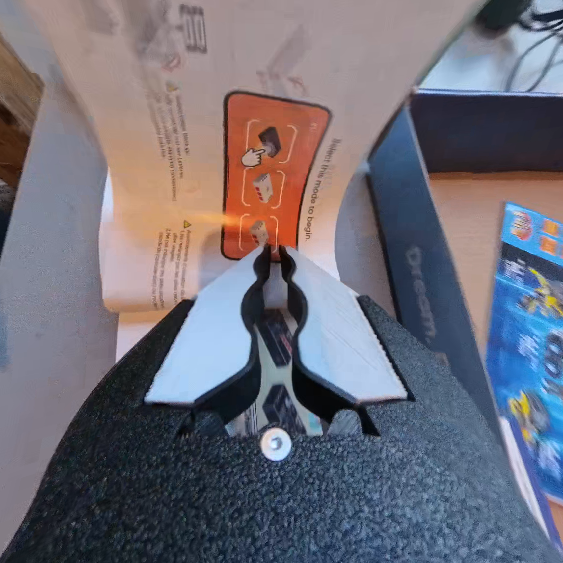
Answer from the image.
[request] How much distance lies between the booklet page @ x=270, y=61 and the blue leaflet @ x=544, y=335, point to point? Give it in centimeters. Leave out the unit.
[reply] 22.8
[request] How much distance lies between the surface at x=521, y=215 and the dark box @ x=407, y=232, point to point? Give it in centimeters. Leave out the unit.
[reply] 11.9
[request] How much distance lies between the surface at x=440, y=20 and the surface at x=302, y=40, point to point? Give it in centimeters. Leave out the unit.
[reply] 3.8
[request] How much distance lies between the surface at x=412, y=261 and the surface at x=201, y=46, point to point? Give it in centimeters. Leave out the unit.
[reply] 14.0
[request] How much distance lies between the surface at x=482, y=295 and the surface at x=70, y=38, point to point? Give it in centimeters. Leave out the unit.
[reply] 24.1
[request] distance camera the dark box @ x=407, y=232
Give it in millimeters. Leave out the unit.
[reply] 157
